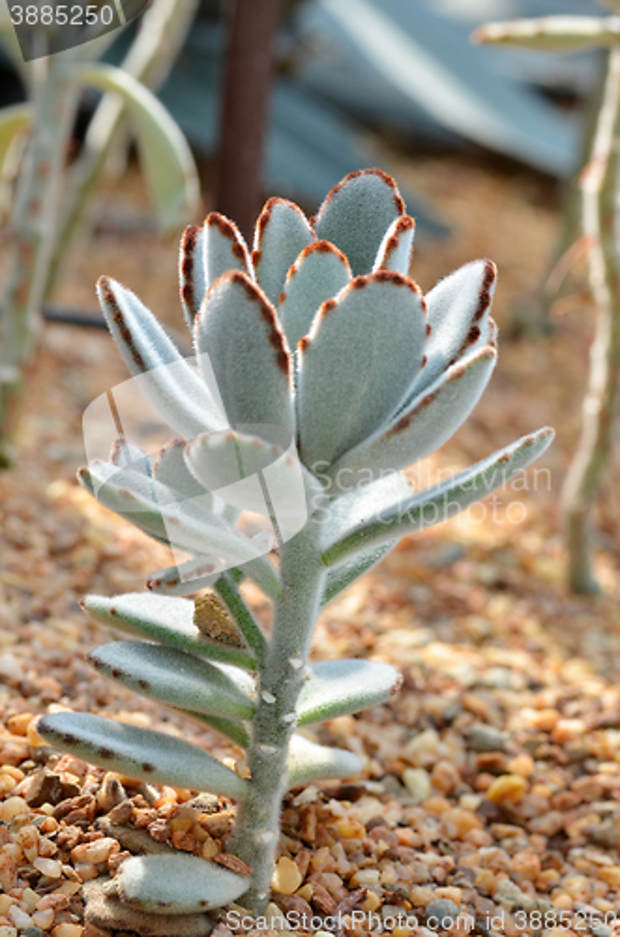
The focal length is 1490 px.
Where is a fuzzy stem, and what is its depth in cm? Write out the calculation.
Pixel: (278, 709)
Opposite edges: (248, 907), (308, 521)
Size in pixels = √((308 - 248)² + (907 - 521)²) = 391 px
Real size ≈ 9.7 cm
Distance = focal length · real size / size in pixels = 1490 · 9.7 / 391 = 37.0 cm
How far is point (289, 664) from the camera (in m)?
0.37
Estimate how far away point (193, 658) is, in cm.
37.8
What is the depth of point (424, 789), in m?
0.47
